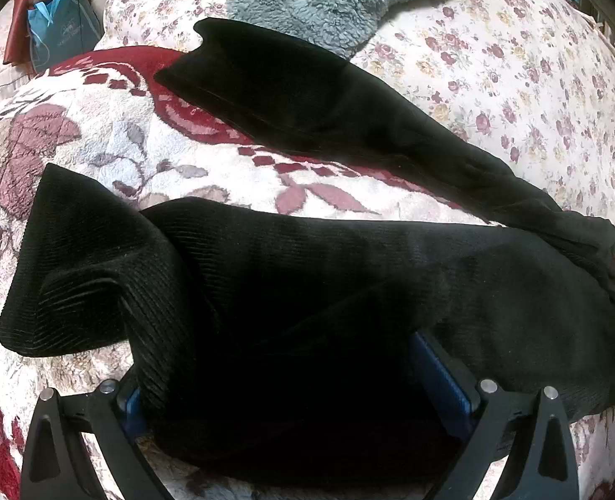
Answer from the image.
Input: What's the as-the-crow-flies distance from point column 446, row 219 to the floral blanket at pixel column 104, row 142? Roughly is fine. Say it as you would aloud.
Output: thirty-two centimetres
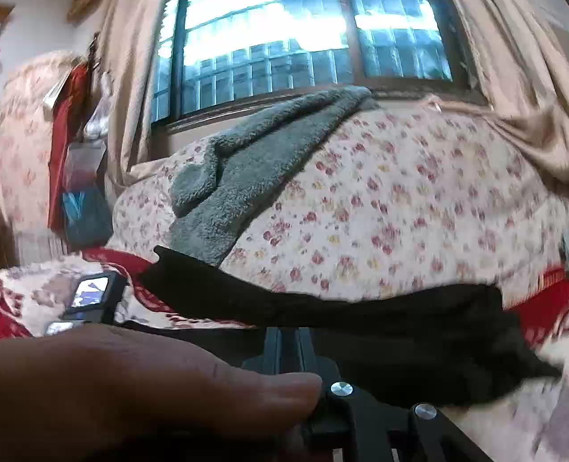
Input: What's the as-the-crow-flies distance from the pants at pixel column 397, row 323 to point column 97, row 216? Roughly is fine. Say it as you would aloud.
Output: one hundred fourteen centimetres
